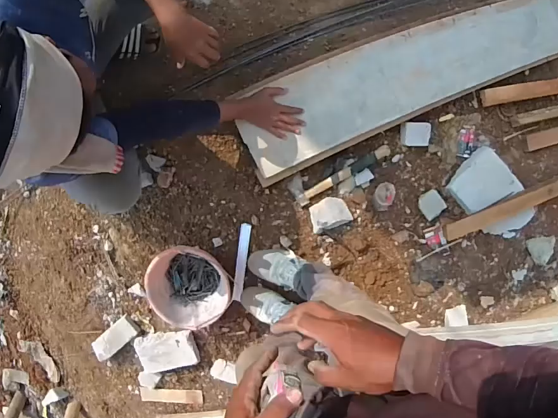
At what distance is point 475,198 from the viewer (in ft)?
3.863

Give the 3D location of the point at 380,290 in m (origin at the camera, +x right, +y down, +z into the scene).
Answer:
(0.335, 0.277, 1.259)

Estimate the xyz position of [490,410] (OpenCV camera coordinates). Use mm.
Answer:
(185, 189, 284)

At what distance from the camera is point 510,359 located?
0.299 meters

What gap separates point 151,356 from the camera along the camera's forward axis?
1.228 metres

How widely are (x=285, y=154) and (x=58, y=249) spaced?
0.875 meters

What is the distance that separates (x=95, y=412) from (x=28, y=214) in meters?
0.841

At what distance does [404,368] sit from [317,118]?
86.4cm

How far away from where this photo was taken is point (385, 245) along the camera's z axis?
4.115ft

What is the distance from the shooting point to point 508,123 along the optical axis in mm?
1214

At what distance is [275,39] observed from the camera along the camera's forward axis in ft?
3.720

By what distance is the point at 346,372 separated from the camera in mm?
356

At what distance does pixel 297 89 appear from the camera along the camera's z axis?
1.081m

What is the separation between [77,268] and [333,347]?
3.830ft

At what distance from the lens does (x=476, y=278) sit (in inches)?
49.68

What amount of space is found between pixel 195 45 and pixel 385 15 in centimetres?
71.3

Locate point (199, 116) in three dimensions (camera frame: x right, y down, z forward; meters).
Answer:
(-0.250, -0.281, 1.164)
